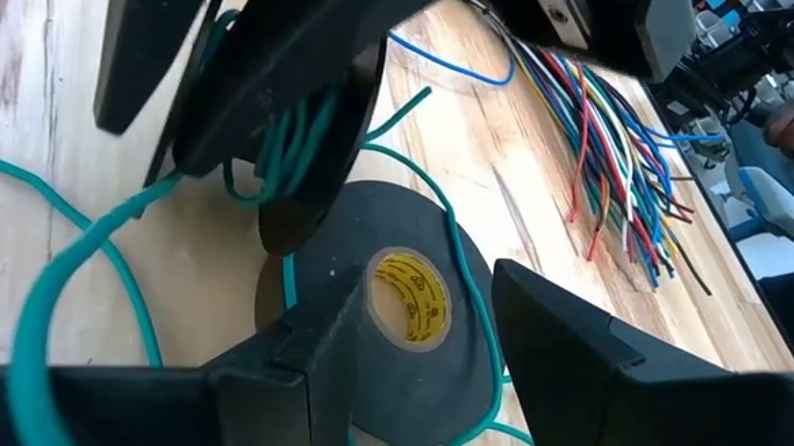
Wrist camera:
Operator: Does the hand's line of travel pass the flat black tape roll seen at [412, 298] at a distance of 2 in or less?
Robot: yes
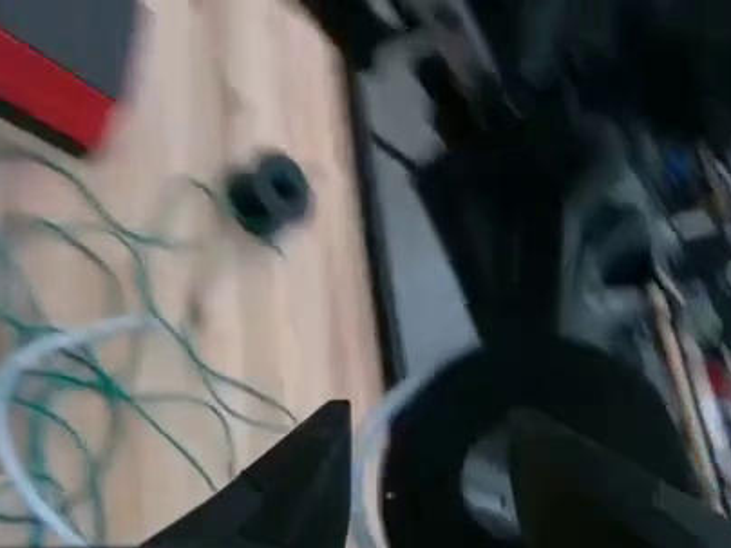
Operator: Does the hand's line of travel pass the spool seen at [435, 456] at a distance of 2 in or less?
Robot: yes
